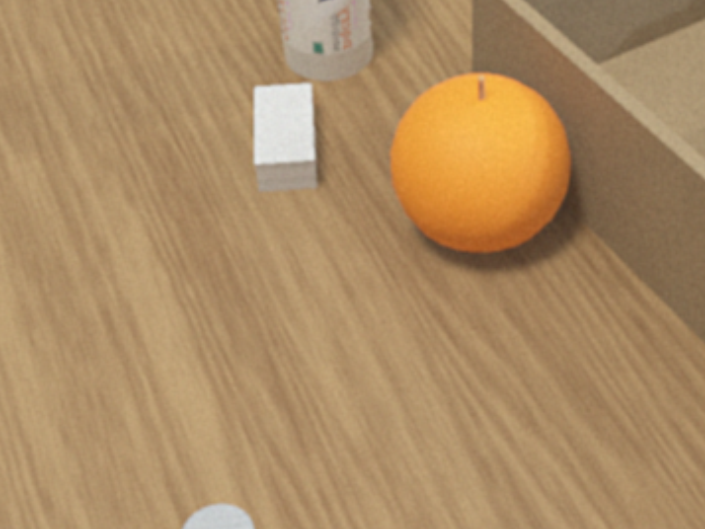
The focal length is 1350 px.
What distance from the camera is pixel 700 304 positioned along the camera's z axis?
0.509 metres

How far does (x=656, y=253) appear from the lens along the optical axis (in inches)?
20.58

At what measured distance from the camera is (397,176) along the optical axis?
1.755ft

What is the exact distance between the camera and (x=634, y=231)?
531 millimetres

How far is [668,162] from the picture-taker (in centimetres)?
49.0

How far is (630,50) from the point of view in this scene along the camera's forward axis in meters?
0.642

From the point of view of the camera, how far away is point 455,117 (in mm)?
518

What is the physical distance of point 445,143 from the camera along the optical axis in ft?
1.690

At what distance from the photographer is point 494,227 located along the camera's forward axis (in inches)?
20.56
